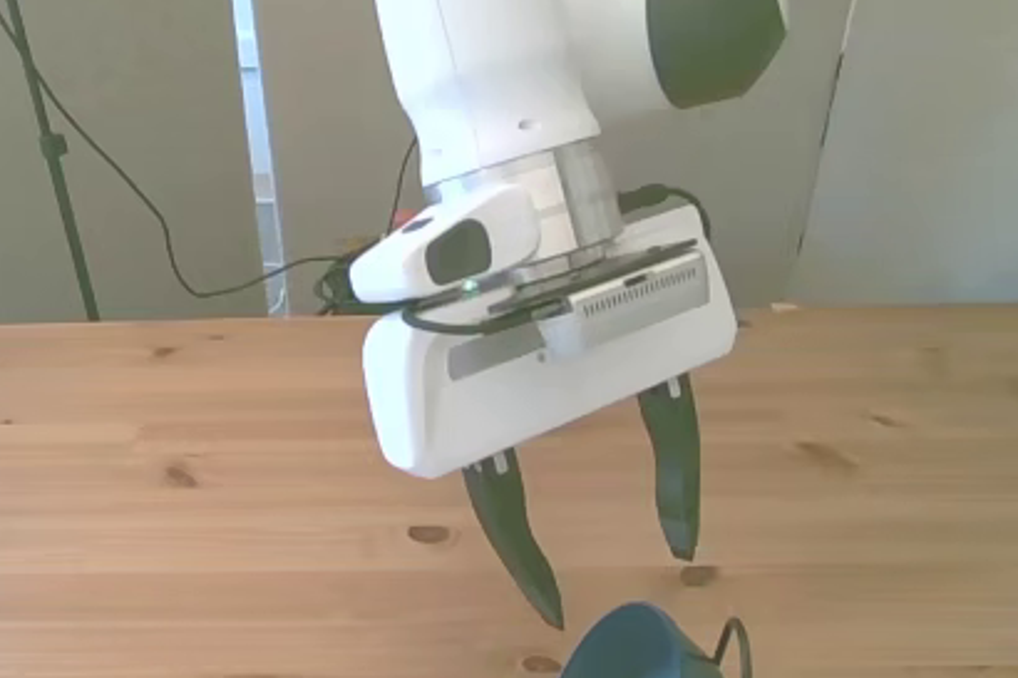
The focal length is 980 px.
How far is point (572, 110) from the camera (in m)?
0.437
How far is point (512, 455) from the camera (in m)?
0.463
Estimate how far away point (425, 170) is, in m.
0.456
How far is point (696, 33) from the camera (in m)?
0.456
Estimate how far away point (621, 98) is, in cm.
49.1
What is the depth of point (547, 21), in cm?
42.5
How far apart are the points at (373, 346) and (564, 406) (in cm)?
9.7
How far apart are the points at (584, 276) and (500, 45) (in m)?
0.110
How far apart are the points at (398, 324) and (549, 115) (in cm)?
11.3
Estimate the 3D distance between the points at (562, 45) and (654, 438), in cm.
20.1
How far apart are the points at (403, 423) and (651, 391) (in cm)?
14.3
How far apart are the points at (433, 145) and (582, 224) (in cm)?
7.7
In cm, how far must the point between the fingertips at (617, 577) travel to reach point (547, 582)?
5.1
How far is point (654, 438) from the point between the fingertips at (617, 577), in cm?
7.4
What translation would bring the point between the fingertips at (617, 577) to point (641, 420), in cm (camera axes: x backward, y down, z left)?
-0.6, -8.0, -1.4
